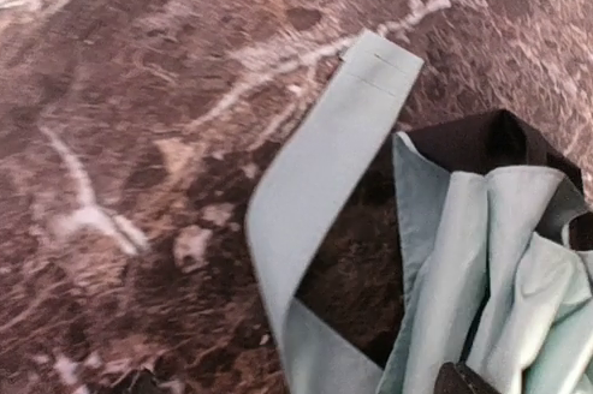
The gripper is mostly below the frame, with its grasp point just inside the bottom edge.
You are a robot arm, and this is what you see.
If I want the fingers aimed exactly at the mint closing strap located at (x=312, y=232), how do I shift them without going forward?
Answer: Right 1 cm and up 1 cm
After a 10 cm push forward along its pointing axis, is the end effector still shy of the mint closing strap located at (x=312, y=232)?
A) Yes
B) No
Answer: B) No
